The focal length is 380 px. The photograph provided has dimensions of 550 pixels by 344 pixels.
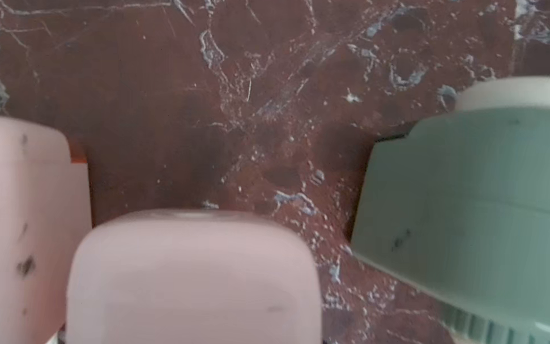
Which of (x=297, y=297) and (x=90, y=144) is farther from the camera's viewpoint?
(x=90, y=144)

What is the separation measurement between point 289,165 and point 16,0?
15.0 centimetres

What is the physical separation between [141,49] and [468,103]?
0.13 m

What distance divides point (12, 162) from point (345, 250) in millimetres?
147

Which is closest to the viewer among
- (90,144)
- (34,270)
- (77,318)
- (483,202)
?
(77,318)

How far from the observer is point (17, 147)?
0.302 feet

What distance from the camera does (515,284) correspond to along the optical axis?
0.12 metres

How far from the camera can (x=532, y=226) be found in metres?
0.12

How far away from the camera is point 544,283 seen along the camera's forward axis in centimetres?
11.5

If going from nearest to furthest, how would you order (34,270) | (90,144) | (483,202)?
(34,270) → (483,202) → (90,144)

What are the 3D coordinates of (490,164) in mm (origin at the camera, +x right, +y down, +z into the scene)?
(58, -3, 124)

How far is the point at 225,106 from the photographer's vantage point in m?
0.18

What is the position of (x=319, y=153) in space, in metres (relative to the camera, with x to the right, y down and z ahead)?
(0.019, -0.009, 0.188)

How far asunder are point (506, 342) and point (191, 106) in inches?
5.25

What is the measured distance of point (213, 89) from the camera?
177 millimetres

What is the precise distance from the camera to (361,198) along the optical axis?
186 millimetres

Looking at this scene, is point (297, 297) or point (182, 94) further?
point (182, 94)

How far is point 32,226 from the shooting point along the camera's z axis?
96 millimetres

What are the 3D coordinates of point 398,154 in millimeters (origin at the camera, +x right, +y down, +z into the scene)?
(46, -7, 164)

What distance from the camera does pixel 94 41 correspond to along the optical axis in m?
0.16

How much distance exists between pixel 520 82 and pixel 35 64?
185 millimetres

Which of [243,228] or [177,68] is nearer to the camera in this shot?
[243,228]

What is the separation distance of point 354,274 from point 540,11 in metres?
0.15
